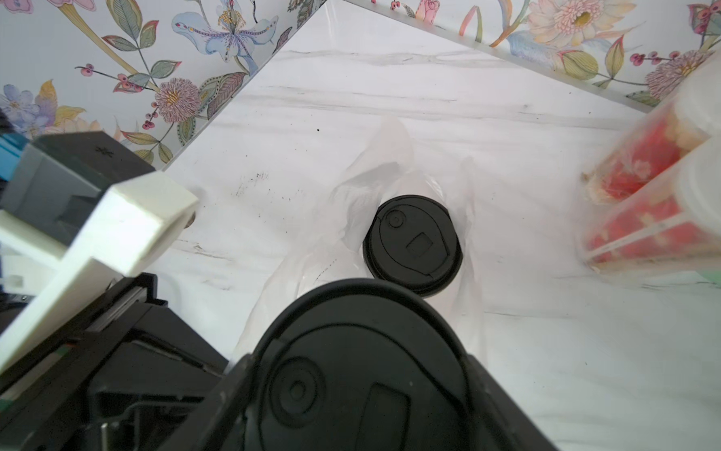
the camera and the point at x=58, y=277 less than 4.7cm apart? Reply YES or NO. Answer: NO
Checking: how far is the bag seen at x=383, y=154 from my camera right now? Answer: around 47.6cm
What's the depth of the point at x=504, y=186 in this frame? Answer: around 43.3cm
